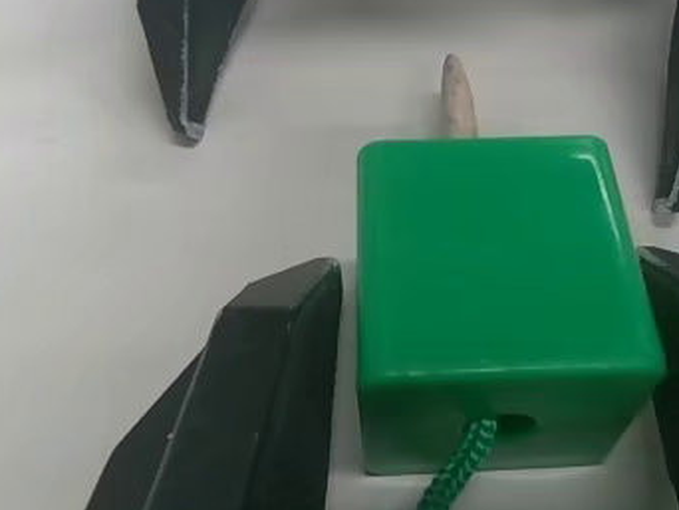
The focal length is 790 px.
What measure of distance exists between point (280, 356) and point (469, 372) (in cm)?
1.8

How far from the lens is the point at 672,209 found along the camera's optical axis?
107 millimetres

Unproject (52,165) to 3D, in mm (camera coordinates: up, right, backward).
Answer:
(14, -44, -124)

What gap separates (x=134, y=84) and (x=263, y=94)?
2.2 cm

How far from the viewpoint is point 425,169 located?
0.090m

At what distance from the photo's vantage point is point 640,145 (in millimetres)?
117

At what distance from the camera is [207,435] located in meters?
0.065

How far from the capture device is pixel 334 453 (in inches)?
3.69

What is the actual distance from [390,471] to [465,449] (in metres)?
0.010

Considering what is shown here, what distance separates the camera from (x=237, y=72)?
13.2 cm

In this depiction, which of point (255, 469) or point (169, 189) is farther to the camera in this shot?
point (169, 189)

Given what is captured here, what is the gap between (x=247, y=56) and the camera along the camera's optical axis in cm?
13.3

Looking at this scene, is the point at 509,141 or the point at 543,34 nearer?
the point at 509,141

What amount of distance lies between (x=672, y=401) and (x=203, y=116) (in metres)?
0.079

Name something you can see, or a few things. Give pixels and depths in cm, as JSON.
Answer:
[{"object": "dark green block", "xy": [501, 288], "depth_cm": 7.9}]

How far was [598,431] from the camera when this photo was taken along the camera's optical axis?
0.085 meters

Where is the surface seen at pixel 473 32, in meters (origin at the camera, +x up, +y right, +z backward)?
(0.039, 0.023, -0.132)
